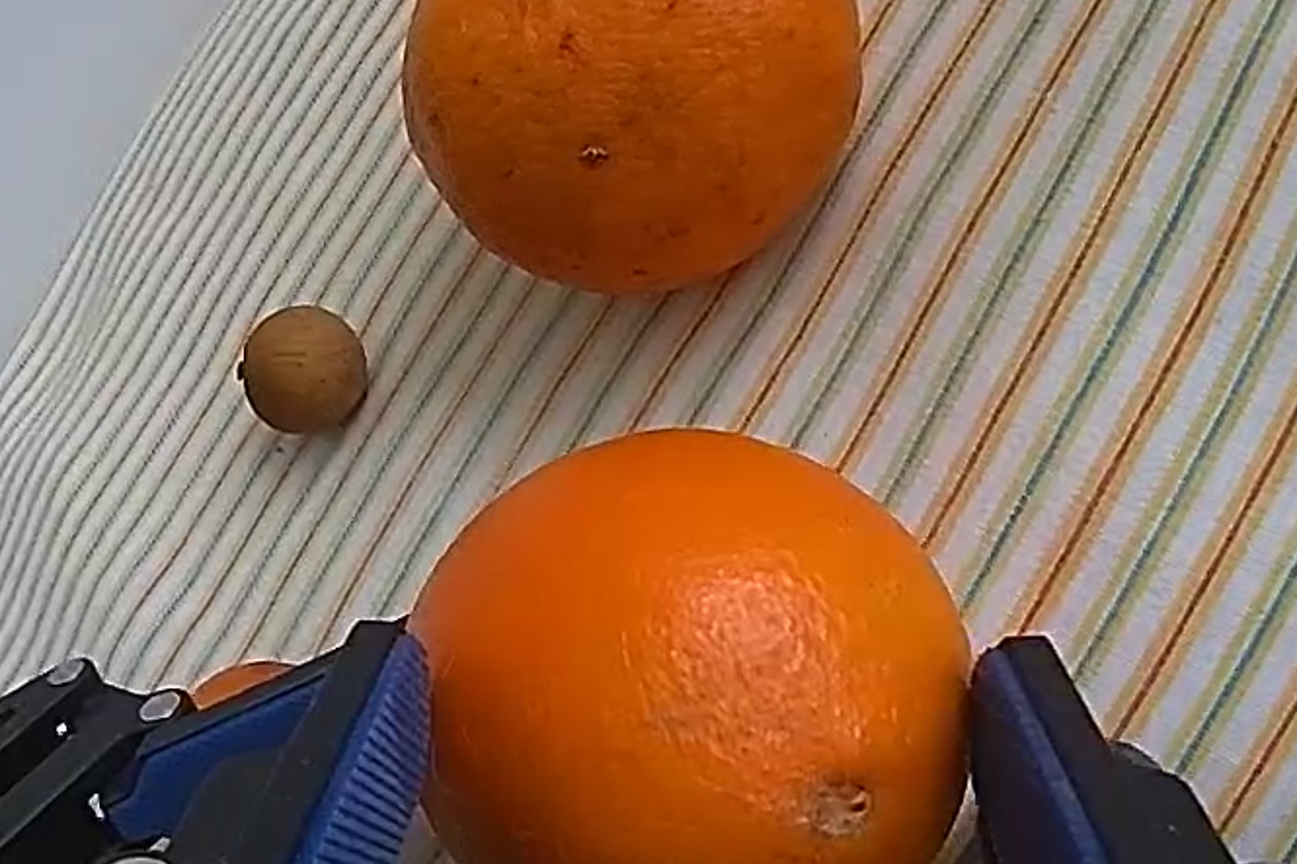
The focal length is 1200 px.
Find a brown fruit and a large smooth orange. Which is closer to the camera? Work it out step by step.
Brown fruit: pixel (305, 365), depth ≈ 22.2 cm
Large smooth orange: pixel (630, 84), depth ≈ 16.2 cm
Depths: 16.2 < 22.2
Answer: large smooth orange
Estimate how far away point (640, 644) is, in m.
0.110
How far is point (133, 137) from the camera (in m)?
0.329
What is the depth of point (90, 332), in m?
0.304
